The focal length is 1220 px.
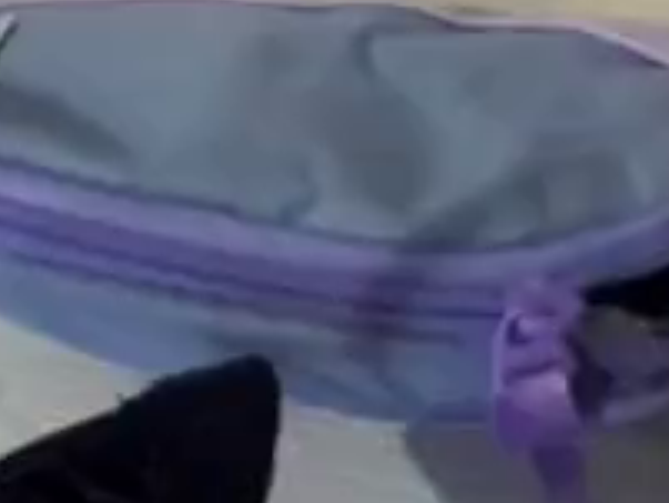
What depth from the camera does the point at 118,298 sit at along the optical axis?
22.3cm

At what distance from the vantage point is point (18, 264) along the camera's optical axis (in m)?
0.225

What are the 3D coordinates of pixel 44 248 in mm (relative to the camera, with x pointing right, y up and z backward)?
(-51, 0, -223)

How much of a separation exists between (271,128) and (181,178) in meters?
0.019

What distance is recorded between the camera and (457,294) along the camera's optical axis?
0.206 metres

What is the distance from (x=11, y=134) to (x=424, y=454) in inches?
4.80

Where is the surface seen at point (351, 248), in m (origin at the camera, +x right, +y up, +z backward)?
(0.003, 0.001, -0.210)

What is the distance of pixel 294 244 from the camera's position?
0.212m

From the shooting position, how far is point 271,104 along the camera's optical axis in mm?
230

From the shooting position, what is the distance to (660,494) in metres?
0.262

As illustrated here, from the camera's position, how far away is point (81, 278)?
0.732 ft

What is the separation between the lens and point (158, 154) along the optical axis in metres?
0.223

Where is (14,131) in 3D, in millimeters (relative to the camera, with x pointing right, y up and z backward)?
(-55, 21, -222)

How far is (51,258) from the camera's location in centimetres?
22.3
